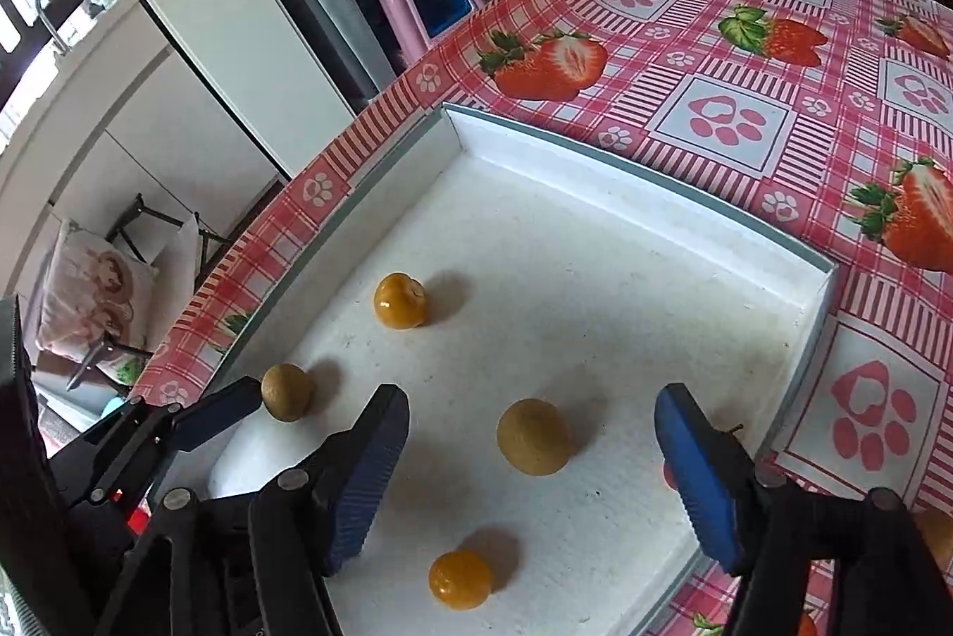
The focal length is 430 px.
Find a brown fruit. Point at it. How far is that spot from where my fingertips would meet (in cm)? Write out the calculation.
Where the fingertips would meet: at (533, 400), depth ≈ 12.9 cm
Brown fruit: at (534, 436), depth ≈ 13.8 cm
Ahead = object depth − fingertip depth = 13.8 − 12.9 = 0.9 cm
Right of the fingertips ≈ 0.1 cm
Down from the fingertips ≈ 1.5 cm
Total distance = √(ahead² + right² + down²) = √(0.9² + 0.1² + 1.5²) = 1.8 cm
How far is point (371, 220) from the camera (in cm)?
21.9
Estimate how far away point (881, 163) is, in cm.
18.1
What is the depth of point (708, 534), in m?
0.073
